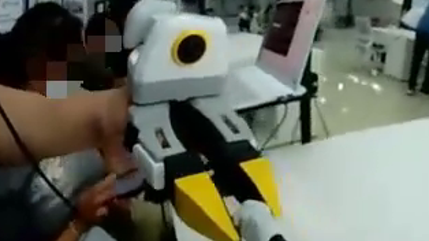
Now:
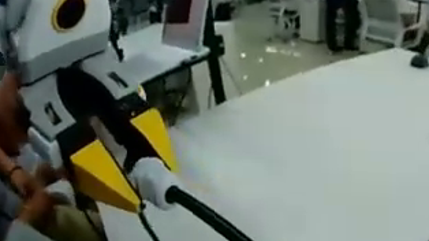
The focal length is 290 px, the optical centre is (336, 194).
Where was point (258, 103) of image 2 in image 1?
[345, 149]
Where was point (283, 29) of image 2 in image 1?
[368, 61]
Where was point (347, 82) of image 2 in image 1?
out of view
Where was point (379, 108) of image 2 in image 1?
out of view
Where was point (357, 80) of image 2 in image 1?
out of view
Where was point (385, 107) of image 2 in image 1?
out of view
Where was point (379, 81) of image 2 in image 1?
out of view
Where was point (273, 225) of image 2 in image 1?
out of view
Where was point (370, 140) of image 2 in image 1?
out of view
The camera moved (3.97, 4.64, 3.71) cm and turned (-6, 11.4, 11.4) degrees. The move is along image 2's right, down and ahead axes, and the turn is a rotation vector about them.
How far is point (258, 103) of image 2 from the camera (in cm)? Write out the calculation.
In image 1: (345, 149)
Lens distortion: too large to triangulate
Depth by eye ~ 66.1 cm
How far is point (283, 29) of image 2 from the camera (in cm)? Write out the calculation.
In image 1: (368, 61)
Lens distortion: too large to triangulate
Depth by eye ~ 379.3 cm
